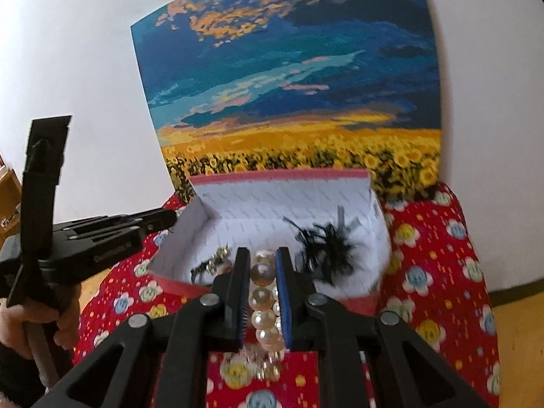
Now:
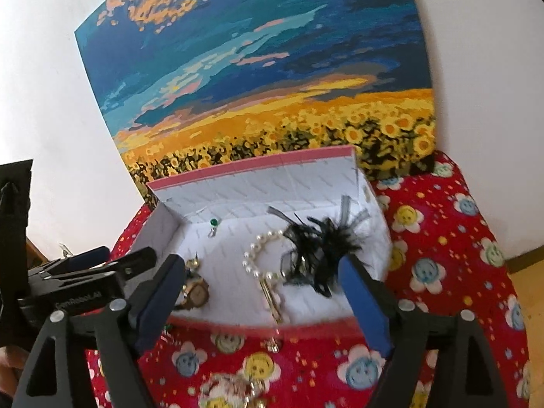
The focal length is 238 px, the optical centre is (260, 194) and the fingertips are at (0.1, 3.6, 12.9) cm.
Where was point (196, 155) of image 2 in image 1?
[235, 159]
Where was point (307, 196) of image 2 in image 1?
[327, 207]
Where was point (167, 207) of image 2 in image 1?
[201, 201]
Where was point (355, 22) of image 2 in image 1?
[386, 68]
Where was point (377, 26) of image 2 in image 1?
[403, 73]
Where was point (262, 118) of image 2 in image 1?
[298, 136]
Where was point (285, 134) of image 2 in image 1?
[315, 153]
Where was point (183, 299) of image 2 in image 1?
[213, 278]
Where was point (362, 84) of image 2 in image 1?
[384, 121]
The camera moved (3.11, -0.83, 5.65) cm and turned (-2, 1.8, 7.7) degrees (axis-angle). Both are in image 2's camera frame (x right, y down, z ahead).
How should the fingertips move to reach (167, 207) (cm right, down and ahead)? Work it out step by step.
In image 1: (201, 201)
Lens distortion: too large to triangulate
Estimated depth ≈ 34.7 cm
Right of the camera ≈ -14.5 cm
Down from the camera ≈ 2.0 cm
From the fingertips = (right, down, depth) - fingertips = (-14.5, 2.0, 34.7) - (0.1, 3.6, 12.9) = (-14.6, -1.6, 21.8) cm
Between the fingers? no
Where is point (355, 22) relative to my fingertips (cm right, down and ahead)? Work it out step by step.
In image 1: (386, 68)
Lens distortion: too large to triangulate
Estimated depth ≈ 19.8 cm
Right of the camera ≈ 10.6 cm
Down from the camera ≈ -19.3 cm
From the fingertips = (right, down, depth) - fingertips = (10.6, -19.3, 19.8) - (0.1, 3.6, 12.9) = (10.5, -22.9, 6.9) cm
Between the fingers? no
